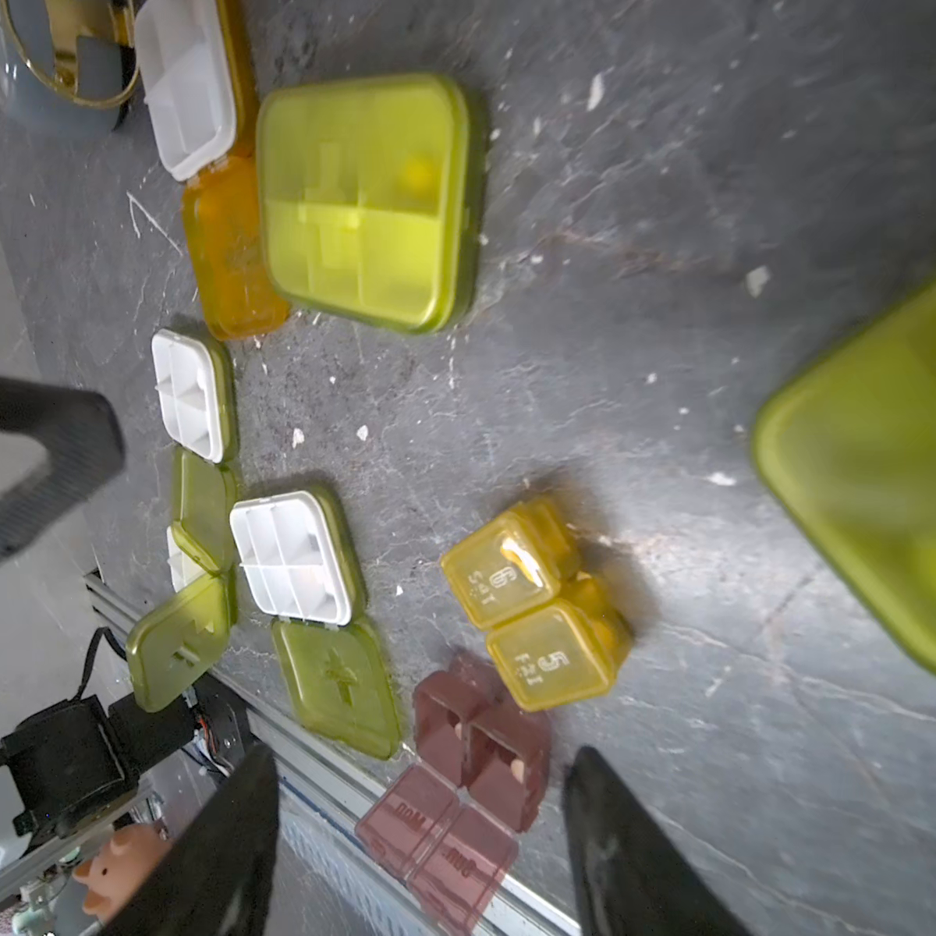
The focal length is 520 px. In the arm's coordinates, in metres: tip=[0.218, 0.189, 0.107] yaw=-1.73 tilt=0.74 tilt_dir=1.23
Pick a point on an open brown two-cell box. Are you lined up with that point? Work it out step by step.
Open brown two-cell box: pixel (476, 754)
Spot straight below the gripper: (646, 557)
Error right in the image ≈ -0.049 m
Error up in the image ≈ -0.094 m
Image right, in the arm's axes = (cos(yaw), sin(yaw)) = (cos(-1.73), sin(-1.73)) = (-0.159, -0.987)
Image up, in the arm's axes = (-sin(yaw), cos(yaw)) = (0.987, -0.159)
Move = error right · image right + error up · image up = -0.049 · (-0.159, -0.987) + (-0.094) · (0.987, -0.159) = (-0.085, 0.063) m
Target = tip + move = (0.218, 0.189) + (-0.085, 0.063) = (0.133, 0.252) m
Distance to move = √((-0.085)² + 0.063²) = 0.106 m
Lined up (within 0.02 m)? 0.106 ≥ 0.02, so no
